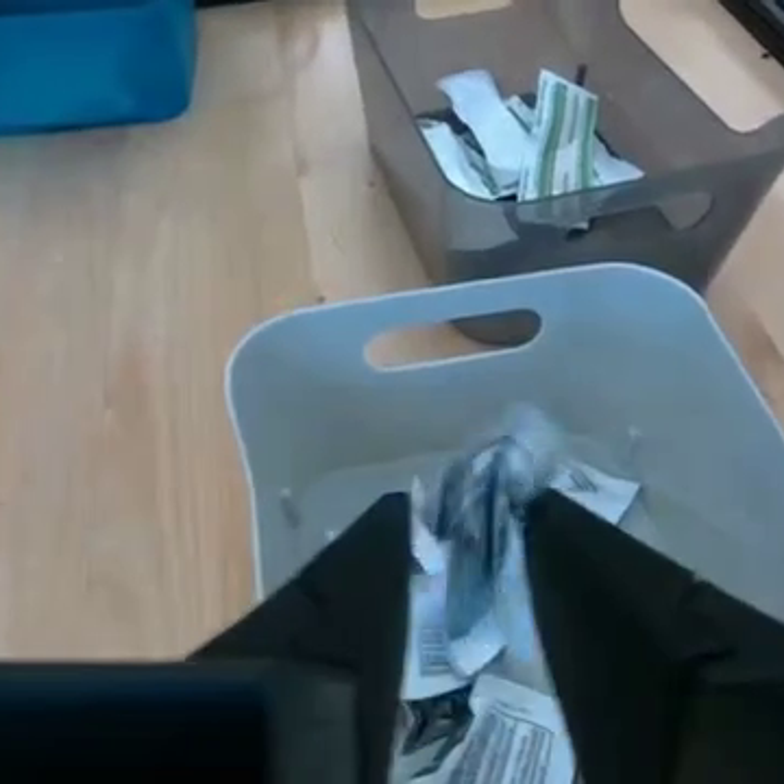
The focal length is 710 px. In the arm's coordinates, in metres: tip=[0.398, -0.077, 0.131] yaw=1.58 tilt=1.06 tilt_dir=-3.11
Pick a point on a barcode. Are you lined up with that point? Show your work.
Barcode: at (508, 741)
Spot straight below the gripper: (452, 722)
Offset right in the image ≈ 0.014 m
Offset up in the image ≈ -0.005 m
Image right, in the arm's axes = (cos(yaw), sin(yaw)) = (cos(1.58), sin(1.58)) = (-0.009, 1.000)
Image up, in the arm's axes = (-sin(yaw), cos(yaw)) = (-1.000, -0.009)
Move = offset right × image right + offset up × image up = 0.014 × (-0.009, 1.000) + (-0.005) × (-1.000, -0.009) = (0.005, 0.014) m
New position = tip + move = (0.398, -0.077) + (0.005, 0.014) = (0.403, -0.063) m
Length of the move = √(0.005² + 0.014²) = 0.015 m
Lined up (within 0.02 m)? 0.015 < 0.02, so yes
